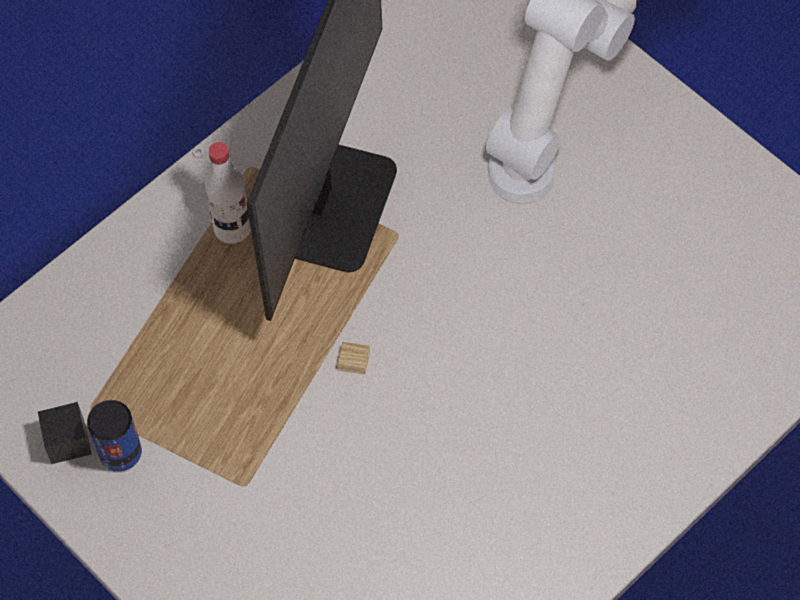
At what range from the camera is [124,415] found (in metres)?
3.07

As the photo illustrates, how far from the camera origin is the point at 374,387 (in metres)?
3.22

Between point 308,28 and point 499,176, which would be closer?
point 499,176

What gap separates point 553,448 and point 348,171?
1.899 ft

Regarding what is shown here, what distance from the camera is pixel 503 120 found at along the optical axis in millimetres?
3278

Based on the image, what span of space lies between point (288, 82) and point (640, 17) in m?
1.31

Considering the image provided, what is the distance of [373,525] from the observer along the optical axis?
3.11m

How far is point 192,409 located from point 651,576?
1145 mm

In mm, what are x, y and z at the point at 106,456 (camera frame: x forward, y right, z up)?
(3111, -435, -232)

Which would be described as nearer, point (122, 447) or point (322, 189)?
point (122, 447)

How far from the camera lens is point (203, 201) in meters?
3.38

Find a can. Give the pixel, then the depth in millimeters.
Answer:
(114, 435), 3055 millimeters

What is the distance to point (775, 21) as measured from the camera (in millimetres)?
4540

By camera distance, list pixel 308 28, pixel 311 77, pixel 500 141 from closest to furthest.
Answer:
1. pixel 311 77
2. pixel 500 141
3. pixel 308 28

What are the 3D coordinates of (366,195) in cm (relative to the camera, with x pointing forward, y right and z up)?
(336.4, -5.4, 16.8)

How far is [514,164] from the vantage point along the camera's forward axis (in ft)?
10.77

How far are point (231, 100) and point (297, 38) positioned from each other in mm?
210

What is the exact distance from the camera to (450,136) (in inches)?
134.93
